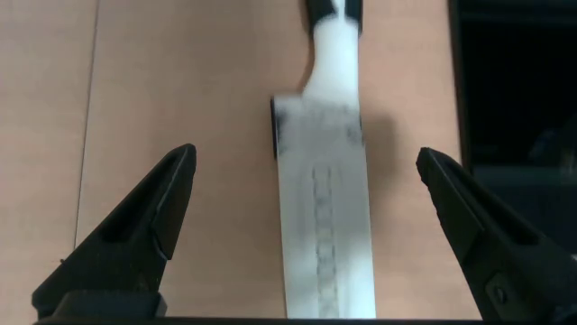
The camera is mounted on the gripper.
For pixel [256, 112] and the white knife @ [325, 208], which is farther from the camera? Pixel [256, 112] is the more distant one.
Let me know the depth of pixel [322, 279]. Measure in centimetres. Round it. Somewhere near 15 cm.
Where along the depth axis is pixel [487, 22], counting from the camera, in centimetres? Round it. 20 cm.
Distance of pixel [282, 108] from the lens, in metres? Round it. 0.17 m from the camera.
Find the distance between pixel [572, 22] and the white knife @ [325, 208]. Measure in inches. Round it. roughly 9 in
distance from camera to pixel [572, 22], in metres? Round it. Close to 0.21 m.
